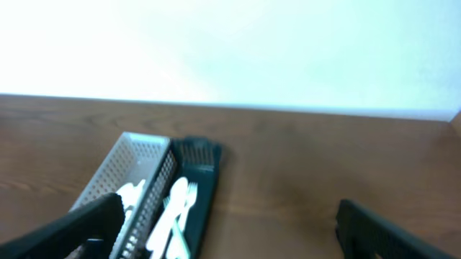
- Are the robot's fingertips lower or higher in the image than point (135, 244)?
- higher
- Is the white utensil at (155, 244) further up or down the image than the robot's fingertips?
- down
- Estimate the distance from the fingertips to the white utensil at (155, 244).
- approximately 17.3 in
